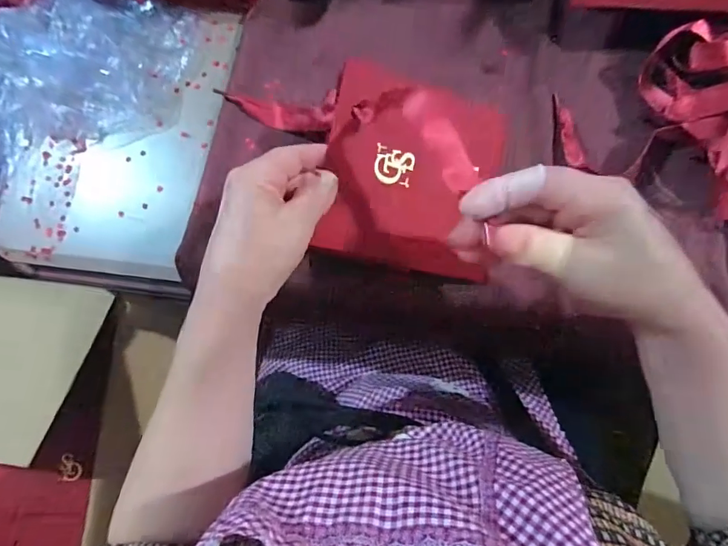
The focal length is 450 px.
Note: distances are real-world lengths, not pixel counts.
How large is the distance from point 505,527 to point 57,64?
0.474 m

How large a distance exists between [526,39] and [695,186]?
6.84 inches

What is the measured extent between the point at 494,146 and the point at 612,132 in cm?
9.4

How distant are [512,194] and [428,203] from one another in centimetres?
10.5

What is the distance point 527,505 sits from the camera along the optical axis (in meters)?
0.234

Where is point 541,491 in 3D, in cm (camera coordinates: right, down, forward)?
(9.8, 12.0, 24.2)

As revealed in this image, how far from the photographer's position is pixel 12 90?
1.291 ft

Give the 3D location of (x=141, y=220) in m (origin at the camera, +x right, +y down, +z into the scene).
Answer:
(-0.192, -0.045, 0.393)

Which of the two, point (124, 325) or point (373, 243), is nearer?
point (373, 243)

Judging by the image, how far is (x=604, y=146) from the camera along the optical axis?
0.353 m

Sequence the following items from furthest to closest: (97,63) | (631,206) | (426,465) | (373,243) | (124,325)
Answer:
(124,325), (97,63), (373,243), (426,465), (631,206)

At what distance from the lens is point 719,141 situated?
1.025 ft

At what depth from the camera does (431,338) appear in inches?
22.02

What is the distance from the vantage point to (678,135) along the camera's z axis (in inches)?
12.92

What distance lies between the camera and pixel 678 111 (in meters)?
0.325

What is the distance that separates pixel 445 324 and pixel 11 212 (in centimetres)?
45.8

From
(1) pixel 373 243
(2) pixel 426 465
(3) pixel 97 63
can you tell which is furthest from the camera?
(3) pixel 97 63

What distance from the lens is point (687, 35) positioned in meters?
0.324

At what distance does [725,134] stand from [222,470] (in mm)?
424

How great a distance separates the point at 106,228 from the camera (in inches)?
15.61

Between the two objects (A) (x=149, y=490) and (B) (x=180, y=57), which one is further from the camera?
(B) (x=180, y=57)

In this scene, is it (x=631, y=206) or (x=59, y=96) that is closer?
(x=631, y=206)

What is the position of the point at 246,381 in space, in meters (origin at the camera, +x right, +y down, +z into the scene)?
(-0.079, 0.074, 0.306)
